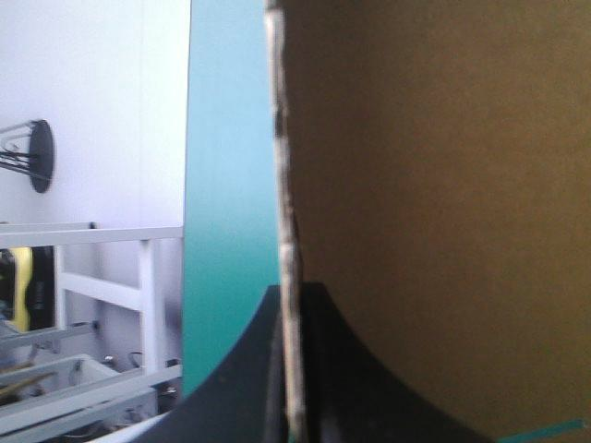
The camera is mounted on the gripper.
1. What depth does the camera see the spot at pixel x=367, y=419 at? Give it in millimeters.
Approx. 63 millimeters.
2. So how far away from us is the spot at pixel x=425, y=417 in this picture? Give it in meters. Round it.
Approx. 0.06 meters.
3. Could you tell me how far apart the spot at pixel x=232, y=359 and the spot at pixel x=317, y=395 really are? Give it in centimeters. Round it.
Approx. 2 centimeters.
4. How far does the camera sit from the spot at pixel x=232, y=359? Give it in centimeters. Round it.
Approx. 8 centimeters.
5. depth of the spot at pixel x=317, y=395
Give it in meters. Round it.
Approx. 0.07 meters.
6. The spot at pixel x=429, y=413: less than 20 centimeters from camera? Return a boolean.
True
